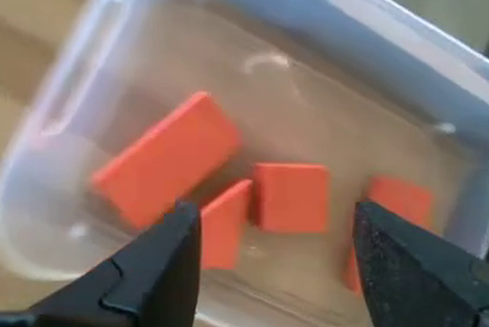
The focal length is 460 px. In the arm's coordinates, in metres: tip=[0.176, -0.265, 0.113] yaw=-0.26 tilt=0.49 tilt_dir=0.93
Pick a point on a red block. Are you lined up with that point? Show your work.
Red block: at (223, 215)
Going straight down, the gripper lands at: (223, 201)
Gap right in the image ~ 0.000 m
Gap up in the image ~ -0.006 m
Image right, in the arm's axes = (cos(yaw), sin(yaw)) = (cos(-0.26), sin(-0.26)) = (0.966, -0.257)
Image up, in the arm's axes = (-sin(yaw), cos(yaw)) = (0.257, 0.966)
Move = gap right * image right + gap up * image up = 0.000 * (0.966, -0.257) + (-0.006) * (0.257, 0.966) = (-0.002, -0.006) m
New position = tip + move = (0.176, -0.265) + (-0.002, -0.006) = (0.174, -0.271) m
Distance to move = sqrt((-0.002)**2 + (-0.006)**2) = 0.006 m
Lined up (within 0.02 m)? 0.006 < 0.02, so yes
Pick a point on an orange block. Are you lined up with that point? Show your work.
Orange block: at (185, 146)
Going straight down, the gripper lands at: (223, 201)
Gap right in the image ~ -0.018 m
Gap up in the image ~ 0.023 m
Image right, in the arm's axes = (cos(yaw), sin(yaw)) = (cos(-0.26), sin(-0.26)) = (0.966, -0.257)
Image up, in the arm's axes = (-sin(yaw), cos(yaw)) = (0.257, 0.966)
Move = gap right * image right + gap up * image up = -0.018 * (0.966, -0.257) + 0.023 * (0.257, 0.966) = (-0.011, 0.027) m
New position = tip + move = (0.176, -0.265) + (-0.011, 0.027) = (0.165, -0.238) m
Distance to move = sqrt((-0.011)**2 + 0.027**2) = 0.029 m
Lined up (within 0.02 m)? 0.029 >= 0.02, so no
